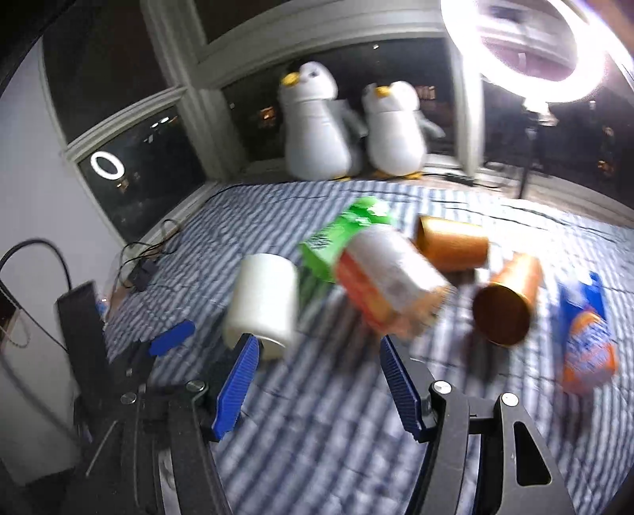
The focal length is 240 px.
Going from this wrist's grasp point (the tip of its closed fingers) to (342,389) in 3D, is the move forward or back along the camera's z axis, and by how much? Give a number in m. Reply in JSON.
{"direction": "forward", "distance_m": 0.080}

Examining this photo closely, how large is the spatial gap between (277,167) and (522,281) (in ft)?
2.209

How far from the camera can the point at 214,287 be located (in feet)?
1.168

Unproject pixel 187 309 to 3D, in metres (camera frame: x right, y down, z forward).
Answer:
(-0.202, 0.053, 0.336)

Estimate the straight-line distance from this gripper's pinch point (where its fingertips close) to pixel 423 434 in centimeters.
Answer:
7.7

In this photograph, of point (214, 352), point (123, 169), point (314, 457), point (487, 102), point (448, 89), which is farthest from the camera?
point (123, 169)

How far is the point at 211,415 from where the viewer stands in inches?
2.52

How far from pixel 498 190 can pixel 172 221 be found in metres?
0.820

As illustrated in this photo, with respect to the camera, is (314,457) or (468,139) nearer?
(314,457)

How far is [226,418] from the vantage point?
0.070 meters

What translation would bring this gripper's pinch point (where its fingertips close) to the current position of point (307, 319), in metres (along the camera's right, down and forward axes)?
(-0.013, 0.015, 0.146)

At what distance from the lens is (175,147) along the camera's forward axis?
59.9cm

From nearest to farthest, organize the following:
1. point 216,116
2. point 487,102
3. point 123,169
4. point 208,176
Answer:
point 487,102 → point 123,169 → point 216,116 → point 208,176

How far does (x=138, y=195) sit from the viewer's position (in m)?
0.534

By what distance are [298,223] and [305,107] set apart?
24.4 cm

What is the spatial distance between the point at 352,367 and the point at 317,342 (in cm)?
4.9

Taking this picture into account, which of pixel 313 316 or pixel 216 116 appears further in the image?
pixel 216 116

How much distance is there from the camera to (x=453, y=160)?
45.8 centimetres

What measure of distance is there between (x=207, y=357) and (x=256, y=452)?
13.5 centimetres

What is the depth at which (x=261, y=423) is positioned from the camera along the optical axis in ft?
0.655

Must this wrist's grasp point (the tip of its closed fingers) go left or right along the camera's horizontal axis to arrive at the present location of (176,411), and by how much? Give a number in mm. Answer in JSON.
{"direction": "left", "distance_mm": 46}

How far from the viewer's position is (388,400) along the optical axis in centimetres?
19.1

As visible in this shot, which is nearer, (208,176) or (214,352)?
(214,352)

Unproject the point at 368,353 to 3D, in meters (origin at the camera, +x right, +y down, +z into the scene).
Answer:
(0.049, 0.077, 0.228)

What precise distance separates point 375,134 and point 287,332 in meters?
0.411

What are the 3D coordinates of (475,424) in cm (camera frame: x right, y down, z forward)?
(5.5, 5.2, 6.0)

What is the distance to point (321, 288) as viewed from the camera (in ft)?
0.993
